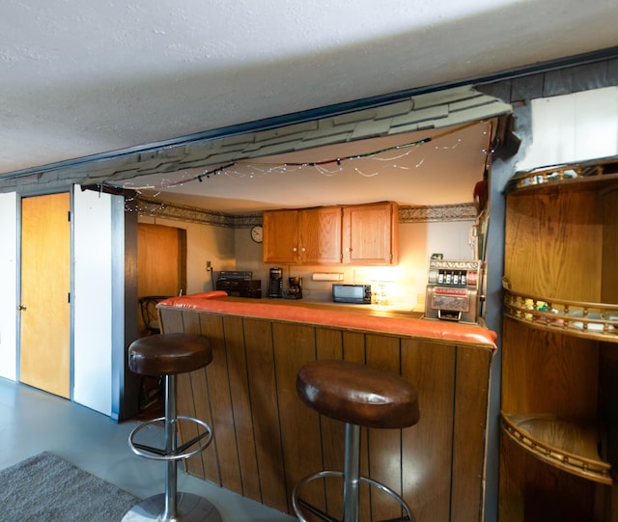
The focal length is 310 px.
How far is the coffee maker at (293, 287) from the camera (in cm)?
436.7
